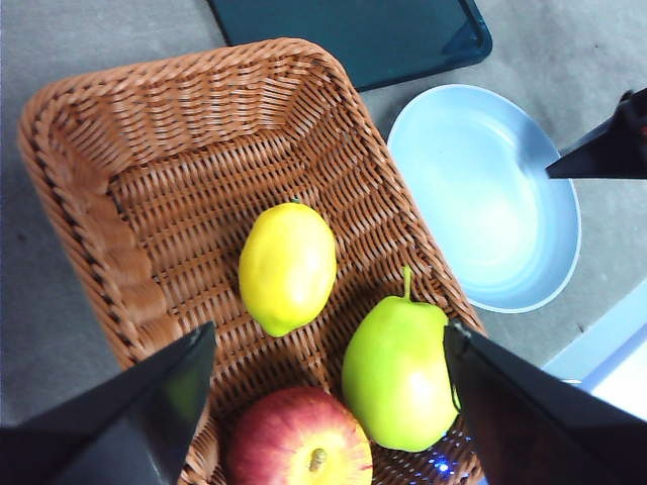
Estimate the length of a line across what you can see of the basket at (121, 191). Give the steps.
True span ~ 19.7 cm
Edges: (93, 306), (388, 155)
Apparent span = sqrt((388 - 93)**2 + (306 - 155)**2) = 331 px
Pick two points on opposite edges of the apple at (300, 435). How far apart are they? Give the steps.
True span ~ 6.9 cm
Edges: (233, 435), (365, 435)
Apparent span = 365 - 233 = 132 px
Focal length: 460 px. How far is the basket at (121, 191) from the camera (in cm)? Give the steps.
Depth = focal length * true span / apparent span = 460 * 19.7 / 331 = 27.4 cm
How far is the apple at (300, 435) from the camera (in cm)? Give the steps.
Depth = focal length * true span / apparent span = 460 * 6.9 / 132 = 24.0 cm
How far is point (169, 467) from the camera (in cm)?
10.2
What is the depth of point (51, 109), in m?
0.234
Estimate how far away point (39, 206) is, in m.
0.277
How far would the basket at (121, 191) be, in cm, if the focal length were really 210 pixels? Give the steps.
Depth = focal length * true span / apparent span = 210 * 19.7 / 331 = 12.5 cm
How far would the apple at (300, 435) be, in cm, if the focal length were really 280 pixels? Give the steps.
Depth = focal length * true span / apparent span = 280 * 6.9 / 132 = 14.6 cm
